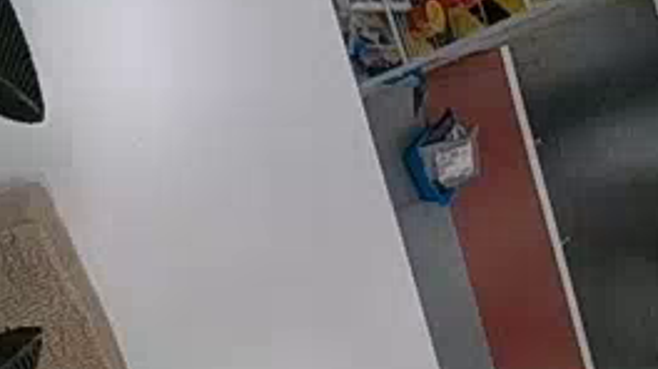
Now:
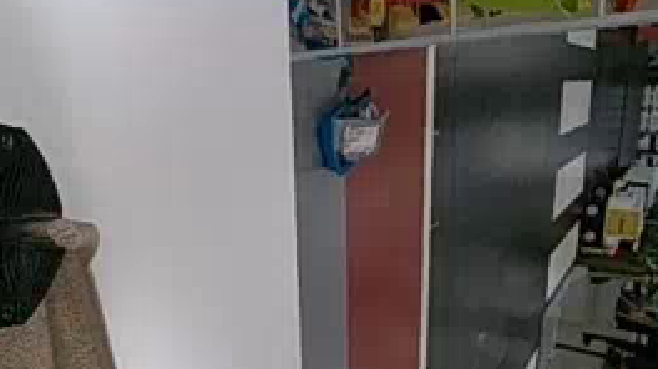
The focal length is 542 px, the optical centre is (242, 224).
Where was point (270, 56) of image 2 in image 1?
[311, 10]
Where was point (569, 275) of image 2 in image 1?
out of view
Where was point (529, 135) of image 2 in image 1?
[646, 123]
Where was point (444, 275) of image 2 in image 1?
[594, 294]
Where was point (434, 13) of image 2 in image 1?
[500, 12]
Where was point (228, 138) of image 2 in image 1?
[277, 112]
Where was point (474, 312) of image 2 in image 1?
[644, 332]
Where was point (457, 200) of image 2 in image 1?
[583, 208]
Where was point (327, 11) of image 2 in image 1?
[383, 35]
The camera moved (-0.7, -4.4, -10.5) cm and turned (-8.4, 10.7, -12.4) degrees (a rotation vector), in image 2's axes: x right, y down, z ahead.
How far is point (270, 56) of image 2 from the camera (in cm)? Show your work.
Match in image 1: (311, 10)
Lens distortion: small
Without the rotation = (311, 10) rotated by (8.4, -10.7, 12.4) degrees = (267, -73)
Disparity in y = -73 - 56 = -129 px
Pixels from centre = -73 - 224 = -297 px
Depth = (focal length × move down - pixels from centre × move ahead) / disparity = (542 × (-4.4) - (-297) × (-10.5)) / (-129) = (-2384.8 - 3118.5) / (-129) = -5503.3 / (-129) = 42.7 cm
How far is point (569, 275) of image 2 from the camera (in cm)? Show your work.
Match in image 1: out of view, so can't triangulate
Estimated depth ≈ 679.0 cm
